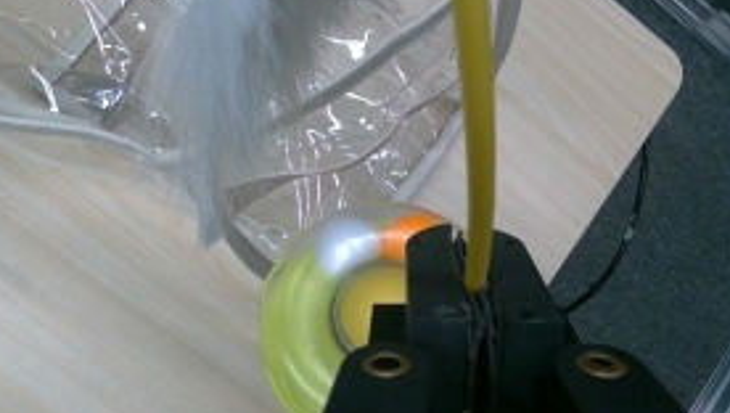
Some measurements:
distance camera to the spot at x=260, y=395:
15.4 inches
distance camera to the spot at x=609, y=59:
17.9 inches
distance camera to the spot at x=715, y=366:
41.7 inches
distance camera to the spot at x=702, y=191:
43.5 inches
